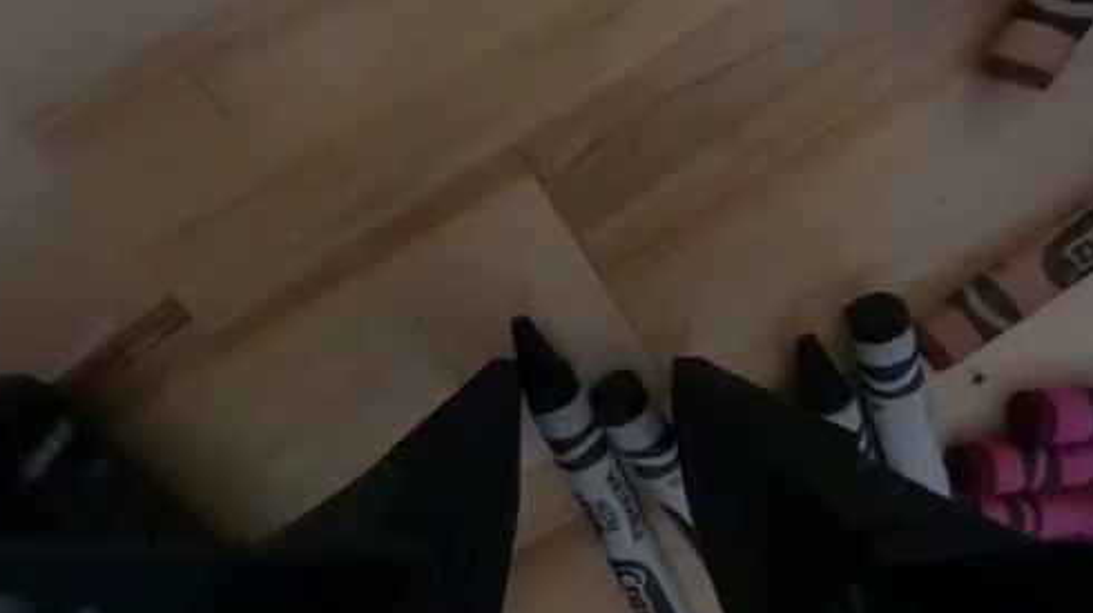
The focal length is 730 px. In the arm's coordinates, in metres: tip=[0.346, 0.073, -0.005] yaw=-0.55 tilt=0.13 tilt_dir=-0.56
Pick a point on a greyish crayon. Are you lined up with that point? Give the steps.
Greyish crayon: at (572, 433)
Spot straight below the gripper: (607, 387)
Error right in the picture ≈ -0.007 m
Error up in the picture ≈ -0.002 m
Picture right, in the arm's axes = (cos(yaw), sin(yaw)) = (cos(-0.55), sin(-0.55)) = (0.853, -0.523)
Picture up, in the arm's axes = (-sin(yaw), cos(yaw)) = (0.523, 0.853)
Move = error right * picture right + error up * picture up = -0.007 * (0.853, -0.523) + (-0.002) * (0.523, 0.853) = (-0.007, 0.002) m
New position = tip + move = (0.346, 0.073) + (-0.007, 0.002) = (0.339, 0.075) m
Distance to move = sqrt((-0.007)^2 + 0.002^2) = 0.007 m
Lined up (within 0.02 m)? 0.007 < 0.02, so yes
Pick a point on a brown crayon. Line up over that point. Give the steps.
Brown crayon: at (1018, 45)
Spot straight below the gripper: (607, 387)
Error right in the picture ≈ 0.048 m
Error up in the picture ≈ 0.050 m
Picture right, in the arm's axes = (cos(yaw), sin(yaw)) = (cos(-0.55), sin(-0.55)) = (0.853, -0.523)
Picture up, in the arm's axes = (-sin(yaw), cos(yaw)) = (0.523, 0.853)
Move = error right * picture right + error up * picture up = 0.048 * (0.853, -0.523) + 0.050 * (0.523, 0.853) = (0.067, 0.018) m
New position = tip + move = (0.346, 0.073) + (0.067, 0.018) = (0.413, 0.091) m
Distance to move = sqrt(0.067^2 + 0.018^2) = 0.069 m
Lined up already (within 0.02 m)? 0.069 >= 0.02, so no
